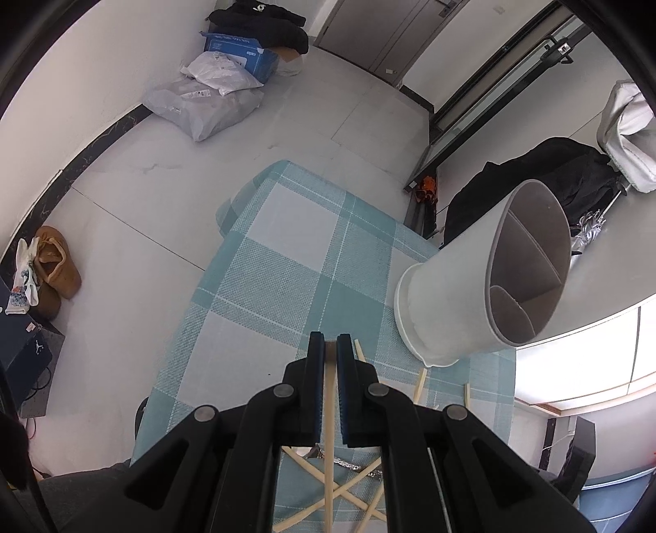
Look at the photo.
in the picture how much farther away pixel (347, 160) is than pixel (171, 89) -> 0.392 m
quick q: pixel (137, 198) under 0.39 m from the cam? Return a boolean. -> False
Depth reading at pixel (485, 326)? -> 0.154 m
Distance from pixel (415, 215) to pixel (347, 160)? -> 0.366 m
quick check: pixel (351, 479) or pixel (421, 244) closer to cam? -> Pixel (351, 479)
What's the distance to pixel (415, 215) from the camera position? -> 0.986 m
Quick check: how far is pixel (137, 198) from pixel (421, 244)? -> 0.753 m
